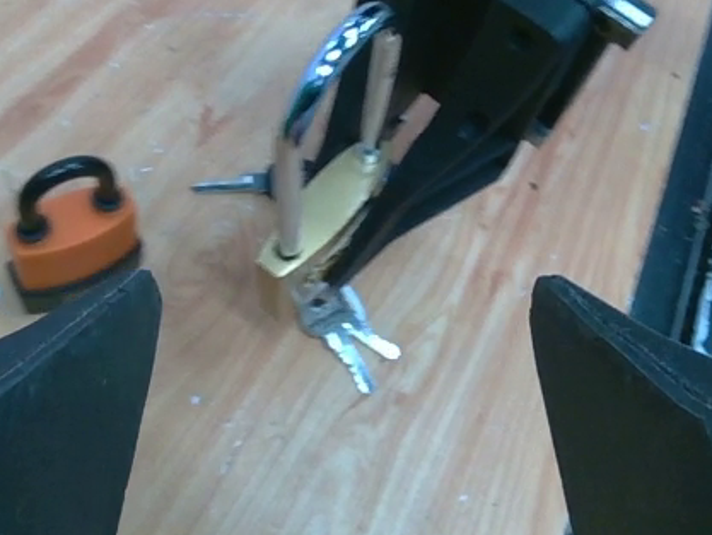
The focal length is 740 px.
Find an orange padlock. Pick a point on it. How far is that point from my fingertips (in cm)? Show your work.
Where the fingertips would meet: at (337, 284), depth ≈ 14.9 cm
Orange padlock: at (74, 243), depth ≈ 24.0 cm
Ahead = object depth - fingertip depth = 24.0 - 14.9 = 9.1 cm
Right of the fingertips ≈ -8.6 cm
Down from the fingertips ≈ -0.2 cm
Straight-line distance = sqrt(ahead^2 + right^2 + down^2) = sqrt(9.1^2 + (-8.6)^2 + (-0.2)^2) = 12.5 cm
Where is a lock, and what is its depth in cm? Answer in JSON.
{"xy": [320, 202], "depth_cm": 22.8}
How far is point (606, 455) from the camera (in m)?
0.104
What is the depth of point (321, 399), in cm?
27.2
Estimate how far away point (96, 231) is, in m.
0.244
